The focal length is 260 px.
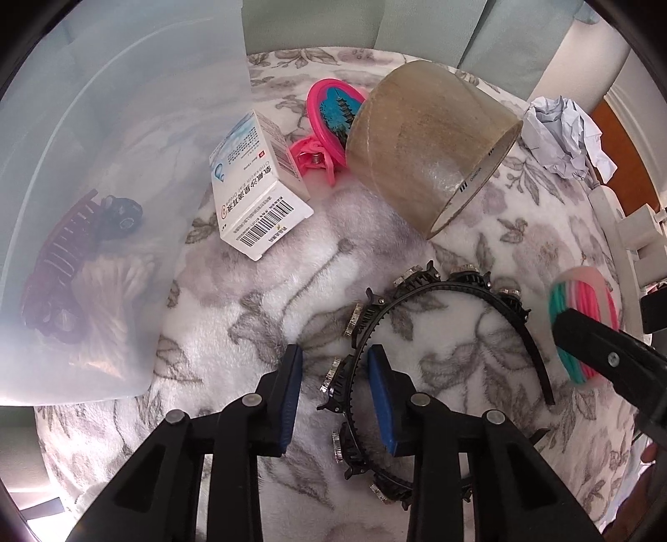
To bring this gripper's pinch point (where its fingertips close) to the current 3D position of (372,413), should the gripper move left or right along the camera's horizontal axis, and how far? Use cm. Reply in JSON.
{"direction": "right", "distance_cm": 2.2}

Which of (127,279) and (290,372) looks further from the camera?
(127,279)

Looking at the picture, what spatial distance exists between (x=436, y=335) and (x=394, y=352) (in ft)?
0.09

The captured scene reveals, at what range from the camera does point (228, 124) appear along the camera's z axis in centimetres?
19.2

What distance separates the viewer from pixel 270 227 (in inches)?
5.38

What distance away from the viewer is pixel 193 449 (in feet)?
0.21

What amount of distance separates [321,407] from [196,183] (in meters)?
0.18

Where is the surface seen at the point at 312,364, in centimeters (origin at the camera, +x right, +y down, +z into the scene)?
(-1.1, 4.2, 13.0)

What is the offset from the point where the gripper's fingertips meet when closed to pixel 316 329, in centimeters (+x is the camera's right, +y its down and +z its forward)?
(-0.8, -1.1, 0.6)

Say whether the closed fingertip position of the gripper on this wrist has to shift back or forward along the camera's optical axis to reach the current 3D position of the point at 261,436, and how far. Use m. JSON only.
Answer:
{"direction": "back", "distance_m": 0.060}

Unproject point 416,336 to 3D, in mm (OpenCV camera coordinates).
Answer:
(47, 28, 135)

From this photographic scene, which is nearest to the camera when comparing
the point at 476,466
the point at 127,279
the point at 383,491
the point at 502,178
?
the point at 476,466

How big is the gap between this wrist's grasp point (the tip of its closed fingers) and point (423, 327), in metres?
0.05

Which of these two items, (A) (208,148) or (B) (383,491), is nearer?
(B) (383,491)

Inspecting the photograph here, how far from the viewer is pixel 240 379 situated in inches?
4.98

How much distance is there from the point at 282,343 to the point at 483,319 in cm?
12.1

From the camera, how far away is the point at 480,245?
15.4 centimetres

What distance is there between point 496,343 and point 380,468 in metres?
0.10

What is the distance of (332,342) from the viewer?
13.4 cm

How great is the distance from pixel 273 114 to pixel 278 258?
0.15 metres

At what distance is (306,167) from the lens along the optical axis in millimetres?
168

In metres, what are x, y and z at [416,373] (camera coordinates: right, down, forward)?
(0.046, 0.048, 0.129)

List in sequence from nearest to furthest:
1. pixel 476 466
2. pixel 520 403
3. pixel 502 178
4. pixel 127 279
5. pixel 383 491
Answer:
pixel 476 466 → pixel 383 491 → pixel 520 403 → pixel 127 279 → pixel 502 178

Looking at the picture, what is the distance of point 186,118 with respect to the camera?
0.654 ft

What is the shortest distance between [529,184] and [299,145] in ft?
0.70

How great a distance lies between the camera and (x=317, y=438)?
117mm

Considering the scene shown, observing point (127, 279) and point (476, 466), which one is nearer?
point (476, 466)
